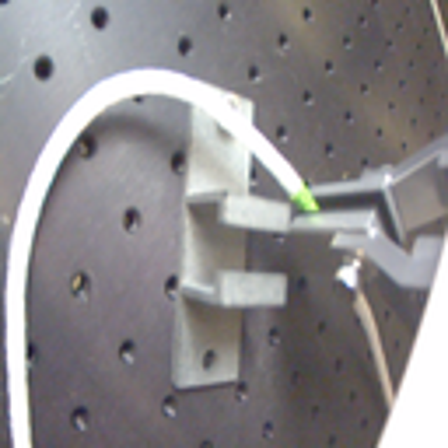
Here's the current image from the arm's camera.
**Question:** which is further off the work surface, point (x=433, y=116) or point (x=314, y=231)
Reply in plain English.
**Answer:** Point (x=314, y=231) is higher.

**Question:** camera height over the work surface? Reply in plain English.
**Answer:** The camera is at 11.8 centimetres.

